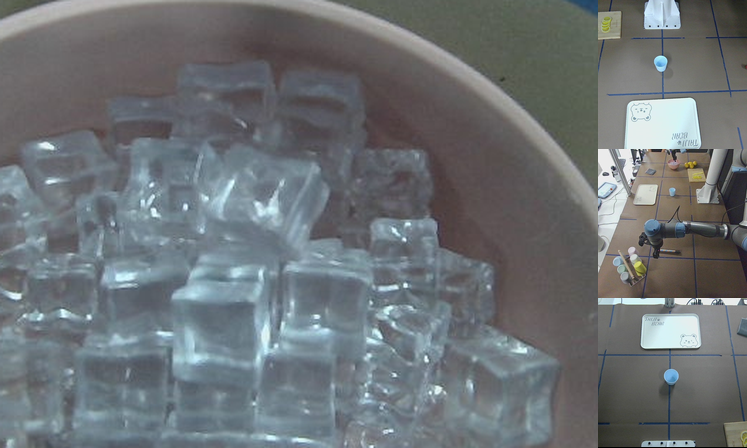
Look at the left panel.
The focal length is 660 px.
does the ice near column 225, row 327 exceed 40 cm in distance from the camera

nope

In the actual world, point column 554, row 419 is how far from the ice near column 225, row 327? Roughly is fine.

about 9 cm

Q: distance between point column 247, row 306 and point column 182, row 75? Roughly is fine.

about 6 cm

